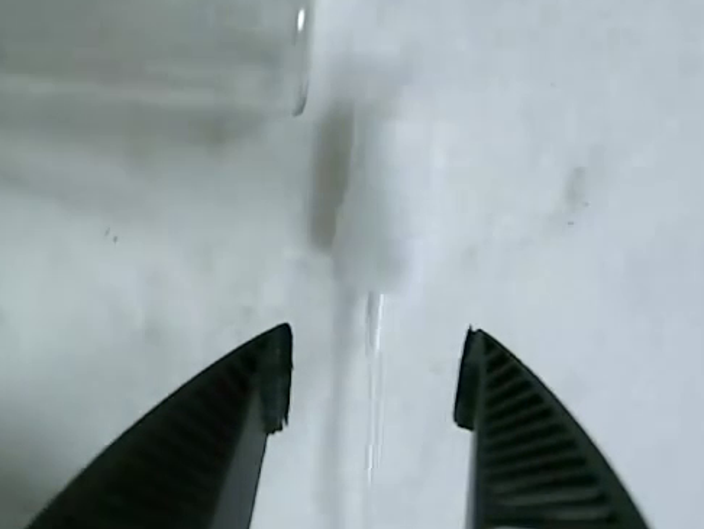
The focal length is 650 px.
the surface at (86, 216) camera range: 15.8 cm
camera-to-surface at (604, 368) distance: 17.9 cm
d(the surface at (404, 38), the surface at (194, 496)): 11.0 cm
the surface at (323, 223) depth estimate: 16.3 cm
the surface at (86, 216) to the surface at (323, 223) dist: 5.8 cm
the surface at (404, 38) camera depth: 15.2 cm
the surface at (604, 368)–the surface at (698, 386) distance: 2.8 cm
